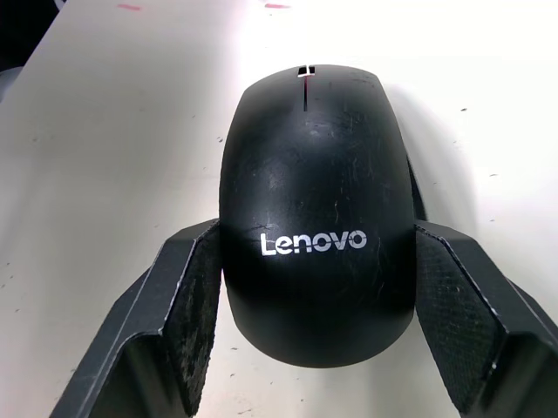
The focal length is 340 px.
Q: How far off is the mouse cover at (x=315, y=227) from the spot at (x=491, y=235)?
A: approx. 89 millimeters
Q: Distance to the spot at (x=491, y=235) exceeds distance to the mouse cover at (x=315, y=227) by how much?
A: approx. 48 millimeters
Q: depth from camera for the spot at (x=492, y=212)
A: approx. 135 millimeters
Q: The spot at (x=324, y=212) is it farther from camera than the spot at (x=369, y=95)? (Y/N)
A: N
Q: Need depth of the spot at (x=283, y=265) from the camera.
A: approx. 82 millimeters
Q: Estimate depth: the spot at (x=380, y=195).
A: approx. 88 millimeters
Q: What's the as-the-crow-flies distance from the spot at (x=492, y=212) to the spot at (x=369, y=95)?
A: approx. 73 millimeters
